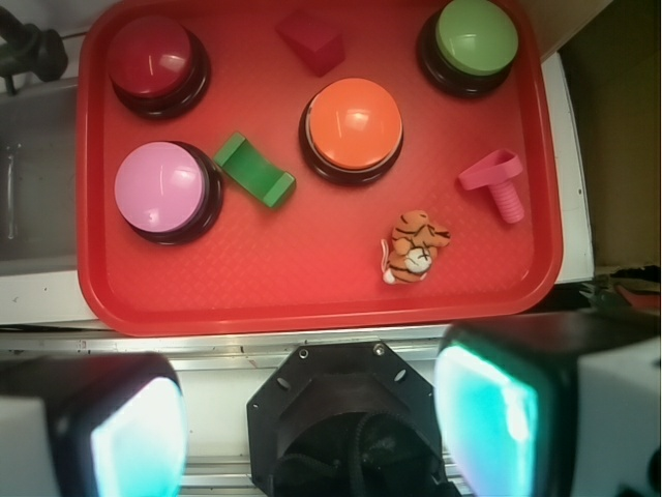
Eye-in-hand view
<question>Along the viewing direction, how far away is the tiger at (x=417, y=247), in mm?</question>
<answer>262</answer>
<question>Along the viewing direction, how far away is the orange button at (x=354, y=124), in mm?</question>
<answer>259</answer>
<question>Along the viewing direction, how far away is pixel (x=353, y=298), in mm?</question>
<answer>291</answer>
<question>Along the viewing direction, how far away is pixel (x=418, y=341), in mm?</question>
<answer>282</answer>
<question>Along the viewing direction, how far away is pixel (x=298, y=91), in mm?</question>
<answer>297</answer>
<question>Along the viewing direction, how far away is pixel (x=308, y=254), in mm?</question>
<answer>291</answer>
